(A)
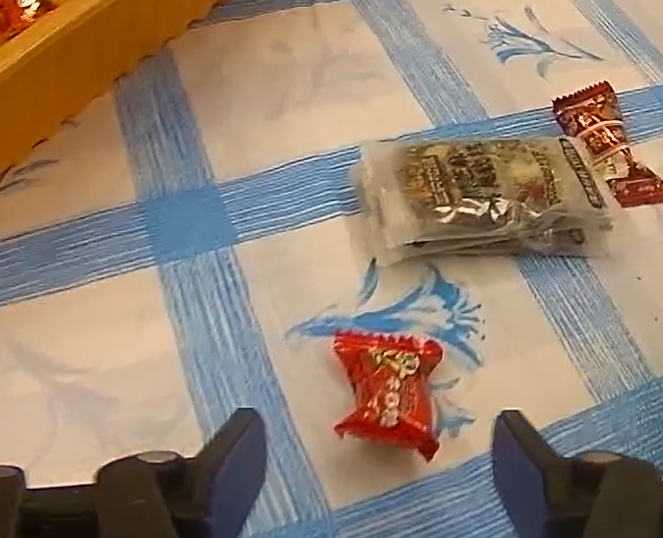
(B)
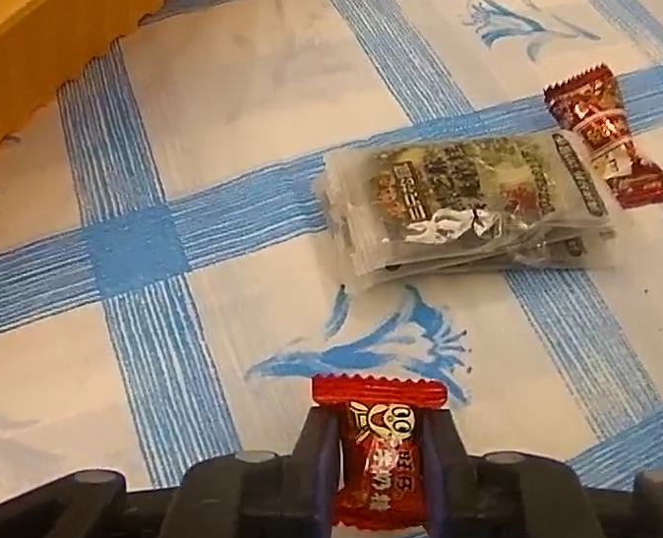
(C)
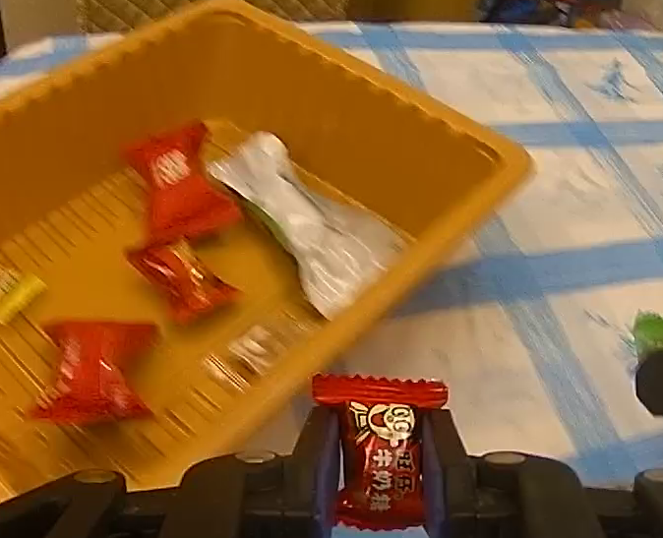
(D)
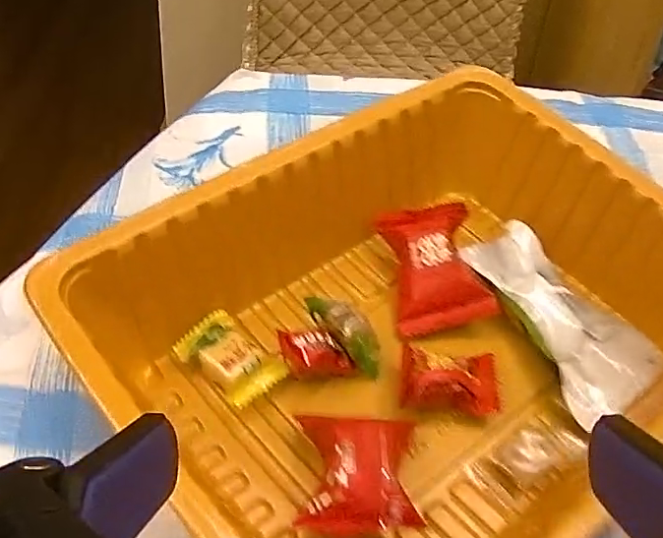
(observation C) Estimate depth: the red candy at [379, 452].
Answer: 15cm
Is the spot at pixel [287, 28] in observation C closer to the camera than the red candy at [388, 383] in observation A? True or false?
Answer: false
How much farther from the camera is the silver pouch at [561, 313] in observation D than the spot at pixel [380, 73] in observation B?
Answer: 8cm
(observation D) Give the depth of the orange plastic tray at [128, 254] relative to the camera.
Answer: 30cm
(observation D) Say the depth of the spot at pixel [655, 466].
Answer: 10cm
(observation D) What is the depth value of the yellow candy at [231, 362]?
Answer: 32cm
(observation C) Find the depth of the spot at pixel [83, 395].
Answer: 26cm
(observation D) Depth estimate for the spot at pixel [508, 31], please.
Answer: 108cm
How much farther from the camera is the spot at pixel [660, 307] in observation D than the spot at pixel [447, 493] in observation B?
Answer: 25cm
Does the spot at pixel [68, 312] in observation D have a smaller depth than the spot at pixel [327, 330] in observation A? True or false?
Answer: false
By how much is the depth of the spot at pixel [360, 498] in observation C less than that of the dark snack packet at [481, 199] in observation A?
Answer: 9cm
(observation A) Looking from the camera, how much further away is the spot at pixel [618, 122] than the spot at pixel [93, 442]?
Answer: 6cm
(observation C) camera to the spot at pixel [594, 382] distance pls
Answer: 33cm
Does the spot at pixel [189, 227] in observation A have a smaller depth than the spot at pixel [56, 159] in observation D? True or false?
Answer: true
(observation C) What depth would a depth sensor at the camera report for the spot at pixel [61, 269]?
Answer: 34cm
